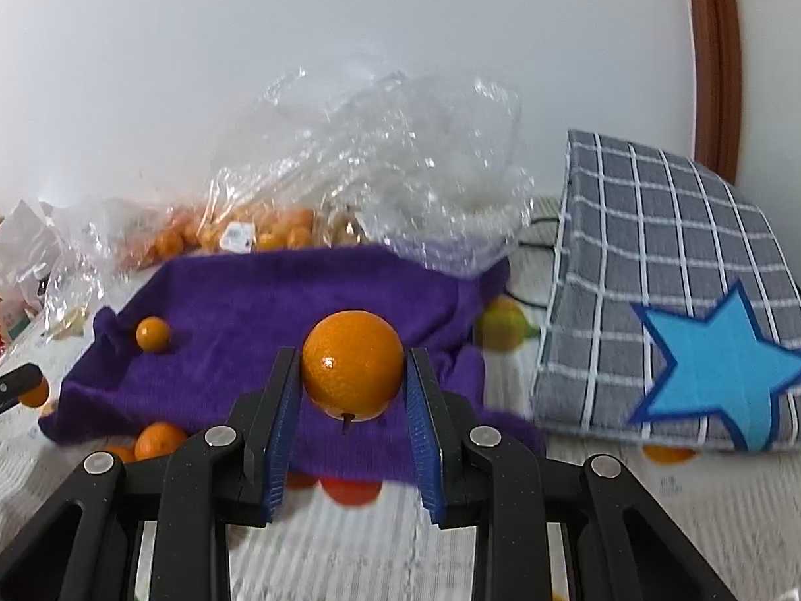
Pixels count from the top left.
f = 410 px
Prompt: Which side of the small orange at pixel (159, 439) would I tap, left or right as seen in the image, to move it closer to the round orange citrus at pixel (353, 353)?
Response: Left

Prompt: If the photo were rotated a quarter turn counterclockwise, would the woven-looking checked grey cushion at pixel (654, 231) end up nearer the top or bottom?
Response: Top

Prompt: Turn this picture upside down. Is the round orange citrus then on the right or left of the small orange at pixel (159, 439)?
Response: Left

